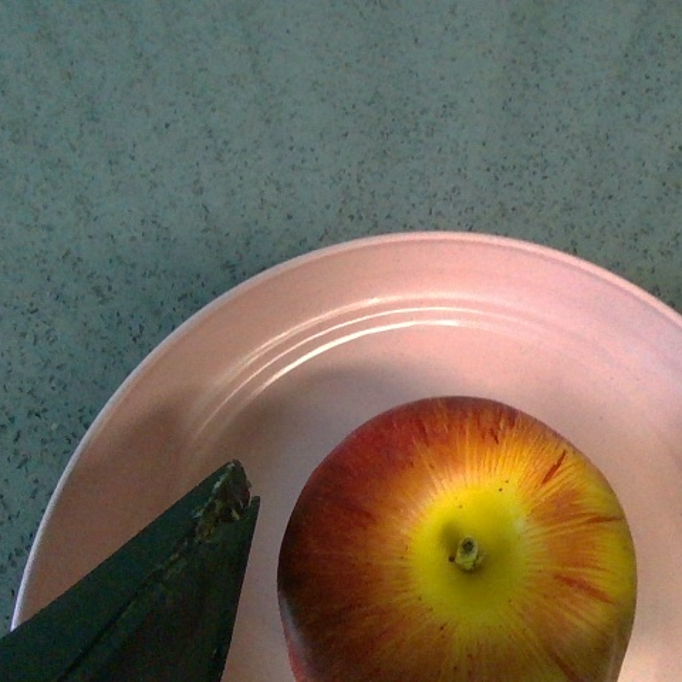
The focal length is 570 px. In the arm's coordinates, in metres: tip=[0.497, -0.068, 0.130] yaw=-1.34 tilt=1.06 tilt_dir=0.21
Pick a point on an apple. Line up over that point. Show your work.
Apple: pixel (456, 547)
Spot straight below the gripper: (475, 468)
Error right in the image: about -0.003 m
Error up in the image: about -0.014 m
Image right, in the arm's axes = (cos(yaw), sin(yaw)) = (cos(-1.34), sin(-1.34)) = (0.229, -0.973)
Image up, in the arm's axes = (-sin(yaw), cos(yaw)) = (0.973, 0.229)
Move = error right * image right + error up * image up = -0.003 * (0.229, -0.973) + (-0.014) * (0.973, 0.229) = (-0.014, 0.000) m
Goal = tip + move = (0.497, -0.068) + (-0.014, 0.000) = (0.483, -0.068) m
Distance to move = sqrt((-0.014)^2 + 0.000^2) = 0.014 m
Lined up before the move (within 0.02 m)? 0.014 < 0.02, so yes
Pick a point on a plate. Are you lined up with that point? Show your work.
Plate: pixel (398, 320)
Spot straight below the gripper: (475, 468)
Error right in the image: about -0.015 m
Error up in the image: about 0.066 m
Image right, in the arm's axes = (cos(yaw), sin(yaw)) = (cos(-1.34), sin(-1.34)) = (0.229, -0.973)
Image up, in the arm's axes = (-sin(yaw), cos(yaw)) = (0.973, 0.229)
Move = error right * image right + error up * image up = -0.015 * (0.229, -0.973) + 0.066 * (0.973, 0.229) = (0.061, 0.030) m
Goal = tip + move = (0.497, -0.068) + (0.061, 0.030) = (0.558, -0.038) m
Distance to move = sqrt(0.061^2 + 0.030^2) = 0.068 m
Lined up (within 0.02 m)? 0.068 >= 0.02, so no
